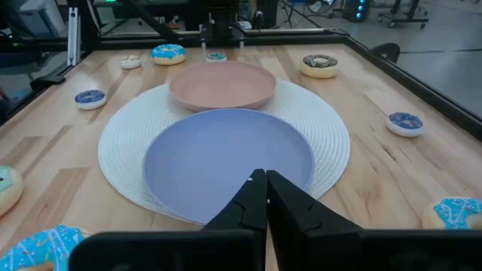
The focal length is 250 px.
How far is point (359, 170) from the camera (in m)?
0.300
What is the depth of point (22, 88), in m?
0.461
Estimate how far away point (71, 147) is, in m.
0.333
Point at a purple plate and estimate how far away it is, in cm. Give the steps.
Location: (224, 142)
Edges: (147, 185), (302, 135)
Size in the image = √((302 - 147)² + (185 - 135)²) = 163 px
Real size ≈ 19.5 cm
Depth = focal length · real size / size in the image = 250 · 19.5 / 163 = 29.9 cm
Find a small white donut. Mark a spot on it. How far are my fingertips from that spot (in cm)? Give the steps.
Where the fingertips would meet: pixel (265, 179), depth ≈ 10.9 cm
Small white donut: pixel (131, 60), depth ≈ 55.9 cm
Forward = object depth - fingertip depth = 55.9 - 10.9 = 45.0 cm
Right of the fingertips ≈ -26.3 cm
Down from the fingertips ≈ -19.4 cm
Distance = √(forward² + right² + down²) = √(45.0² + (-26.3)² + (-19.4)²) = 55.6 cm
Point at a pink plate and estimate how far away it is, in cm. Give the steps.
Location: (228, 83)
Edges: (169, 88), (275, 83)
Size in the image = √((275 - 169)² + (88 - 83)²) = 106 px
Real size ≈ 18.9 cm
Depth = focal length · real size / size in the image = 250 · 18.9 / 106 = 44.6 cm
